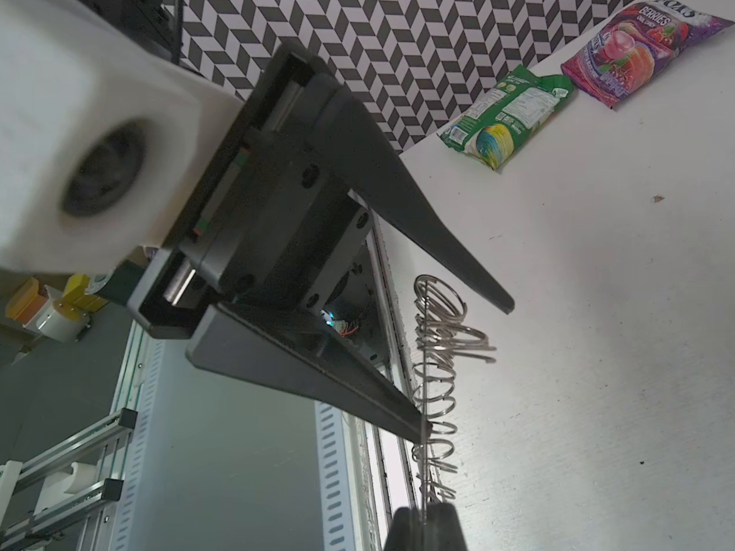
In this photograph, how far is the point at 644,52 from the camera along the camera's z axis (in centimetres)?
46.0

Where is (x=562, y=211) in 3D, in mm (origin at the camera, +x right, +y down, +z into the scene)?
(233, -70, 447)

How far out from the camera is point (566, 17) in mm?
570

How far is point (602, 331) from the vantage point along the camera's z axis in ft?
1.18

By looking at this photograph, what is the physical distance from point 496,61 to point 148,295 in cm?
62.5

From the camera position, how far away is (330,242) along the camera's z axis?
164mm

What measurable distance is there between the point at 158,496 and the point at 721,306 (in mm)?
705

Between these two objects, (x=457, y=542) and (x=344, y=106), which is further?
(x=344, y=106)

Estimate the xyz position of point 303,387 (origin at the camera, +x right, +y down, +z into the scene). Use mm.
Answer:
(-20, 34, 127)

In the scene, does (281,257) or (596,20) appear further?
(596,20)

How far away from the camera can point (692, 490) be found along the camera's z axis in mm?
270

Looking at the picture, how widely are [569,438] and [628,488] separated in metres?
0.06

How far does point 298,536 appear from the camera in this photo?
0.42m

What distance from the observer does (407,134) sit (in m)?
0.67

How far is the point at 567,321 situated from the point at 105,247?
0.40 m

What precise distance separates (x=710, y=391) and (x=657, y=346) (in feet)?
0.16

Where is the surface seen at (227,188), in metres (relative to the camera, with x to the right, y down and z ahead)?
(-0.043, -0.025, 0.130)

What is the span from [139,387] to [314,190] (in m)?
0.72

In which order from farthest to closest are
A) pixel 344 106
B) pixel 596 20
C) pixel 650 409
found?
pixel 596 20, pixel 650 409, pixel 344 106

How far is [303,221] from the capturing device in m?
0.15

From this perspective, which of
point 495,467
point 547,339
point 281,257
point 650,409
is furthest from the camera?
point 547,339

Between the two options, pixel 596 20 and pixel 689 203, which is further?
pixel 596 20

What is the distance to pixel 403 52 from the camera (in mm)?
579
